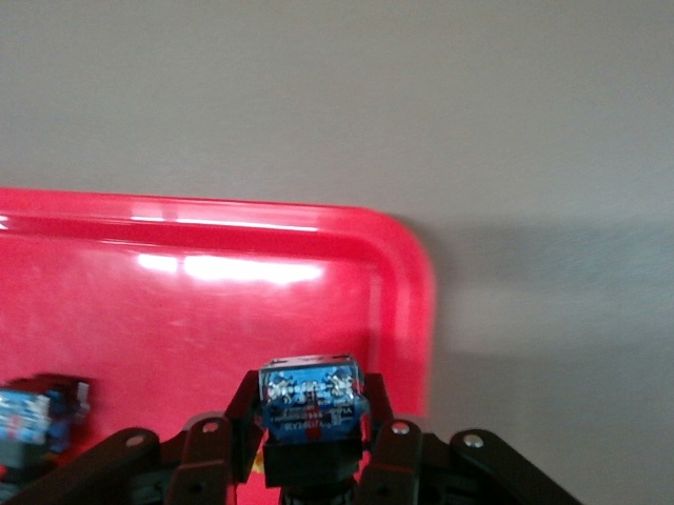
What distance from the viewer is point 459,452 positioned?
10.5 centimetres

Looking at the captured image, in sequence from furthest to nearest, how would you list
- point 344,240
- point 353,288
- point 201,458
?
1. point 353,288
2. point 344,240
3. point 201,458

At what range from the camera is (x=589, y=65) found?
196 millimetres

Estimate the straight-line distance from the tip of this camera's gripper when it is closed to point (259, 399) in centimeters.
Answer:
2.9

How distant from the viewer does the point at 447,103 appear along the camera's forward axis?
0.671 ft

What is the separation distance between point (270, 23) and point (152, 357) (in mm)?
192

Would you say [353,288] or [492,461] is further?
[353,288]

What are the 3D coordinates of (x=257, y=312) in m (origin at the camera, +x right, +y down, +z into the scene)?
(-0.043, 0.029, 0.214)

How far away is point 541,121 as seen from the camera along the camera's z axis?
19.8 cm

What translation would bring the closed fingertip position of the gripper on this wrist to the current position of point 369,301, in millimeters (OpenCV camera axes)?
(25, -40, 42)

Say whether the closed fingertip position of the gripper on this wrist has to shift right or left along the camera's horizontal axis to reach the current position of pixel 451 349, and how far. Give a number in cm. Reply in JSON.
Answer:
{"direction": "right", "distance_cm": 6.6}

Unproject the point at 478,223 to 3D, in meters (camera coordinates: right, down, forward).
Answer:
(0.069, -0.017, 0.202)

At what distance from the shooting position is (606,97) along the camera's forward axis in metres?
0.195

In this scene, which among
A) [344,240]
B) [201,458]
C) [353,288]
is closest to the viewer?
[201,458]

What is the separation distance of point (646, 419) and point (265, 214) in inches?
7.99

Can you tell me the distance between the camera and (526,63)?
0.199m

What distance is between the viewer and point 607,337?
0.638 feet

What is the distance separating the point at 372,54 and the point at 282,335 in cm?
15.3

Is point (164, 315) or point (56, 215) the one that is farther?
point (164, 315)

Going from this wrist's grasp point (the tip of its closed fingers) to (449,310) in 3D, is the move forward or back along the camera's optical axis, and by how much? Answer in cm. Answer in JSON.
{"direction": "forward", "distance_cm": 4.0}

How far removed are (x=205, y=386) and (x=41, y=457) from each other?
0.286 ft

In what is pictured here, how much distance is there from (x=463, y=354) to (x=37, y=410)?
0.216m

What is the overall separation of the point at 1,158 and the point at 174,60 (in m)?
0.119

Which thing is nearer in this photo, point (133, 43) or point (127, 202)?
point (127, 202)

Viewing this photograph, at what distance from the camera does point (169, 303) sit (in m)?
0.221

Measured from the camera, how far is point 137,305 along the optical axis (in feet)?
0.733

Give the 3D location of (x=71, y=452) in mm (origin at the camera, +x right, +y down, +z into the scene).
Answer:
(-152, 110, 228)
